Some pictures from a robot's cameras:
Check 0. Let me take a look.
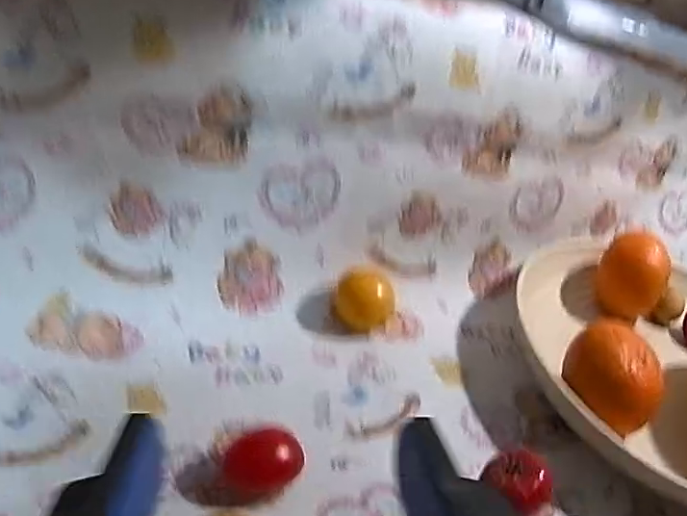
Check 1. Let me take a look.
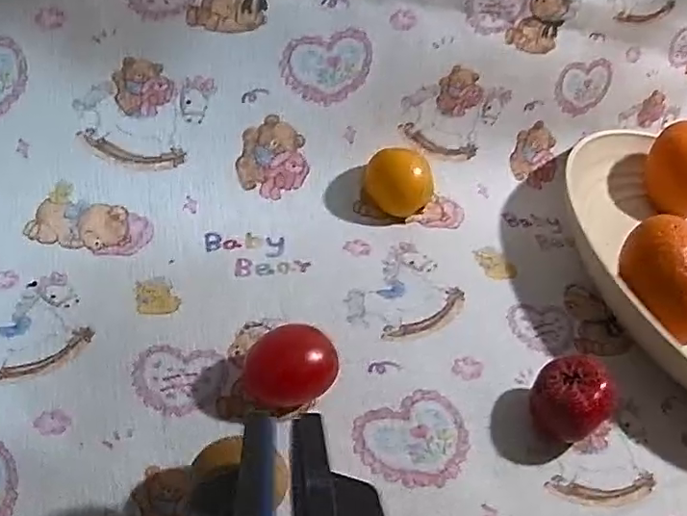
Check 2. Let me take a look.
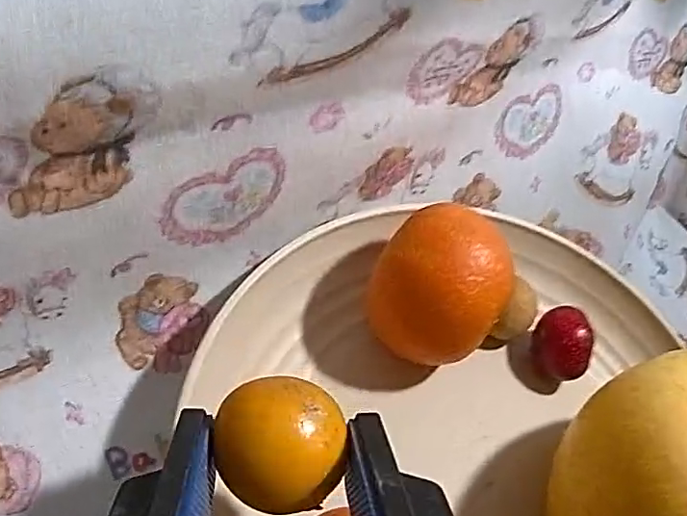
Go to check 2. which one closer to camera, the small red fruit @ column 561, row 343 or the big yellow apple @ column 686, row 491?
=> The big yellow apple is nearer.
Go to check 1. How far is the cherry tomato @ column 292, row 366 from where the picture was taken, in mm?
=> The cherry tomato @ column 292, row 366 sits about 162 mm away.
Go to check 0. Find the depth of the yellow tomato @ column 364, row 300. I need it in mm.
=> That's 258 mm.
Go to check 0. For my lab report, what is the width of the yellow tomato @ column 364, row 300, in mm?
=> 31 mm wide.
